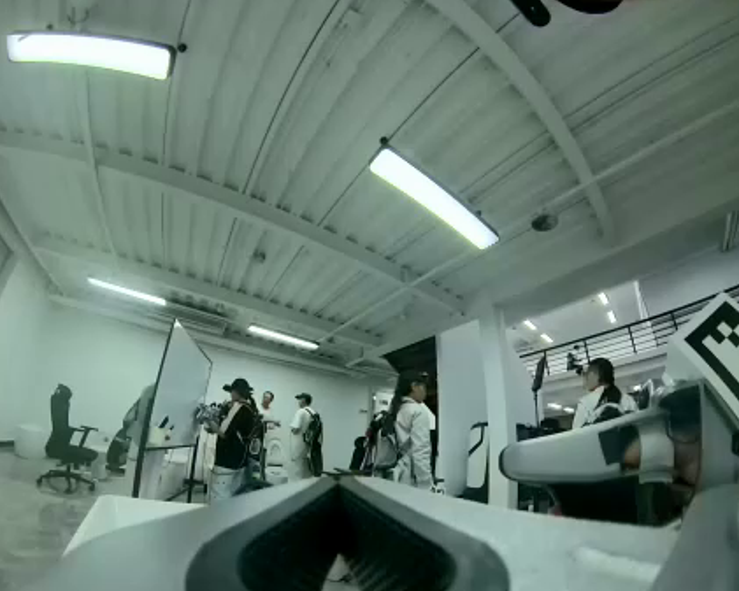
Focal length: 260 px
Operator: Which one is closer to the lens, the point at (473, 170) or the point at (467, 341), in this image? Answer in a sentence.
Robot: Checking the point at (473, 170) against the point at (467, 341), the one with less depth is the point at (473, 170).
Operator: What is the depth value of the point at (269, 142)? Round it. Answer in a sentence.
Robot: Relative to the camera, the point at (269, 142) sits at a depth of 1.7 m.
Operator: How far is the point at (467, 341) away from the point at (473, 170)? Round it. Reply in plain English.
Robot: Straight-line distance, the point at (467, 341) to the point at (473, 170): 2.5 m.
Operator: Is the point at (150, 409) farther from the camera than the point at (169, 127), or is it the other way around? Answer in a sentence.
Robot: Given the point at (150, 409) and the point at (169, 127), the farther one from the lens is the point at (169, 127).
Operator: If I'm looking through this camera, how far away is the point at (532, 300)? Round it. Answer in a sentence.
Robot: The camera depth at the point at (532, 300) is 2.9 m.
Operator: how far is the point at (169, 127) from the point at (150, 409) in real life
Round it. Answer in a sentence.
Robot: The point at (150, 409) and the point at (169, 127) are 1.9 m apart.
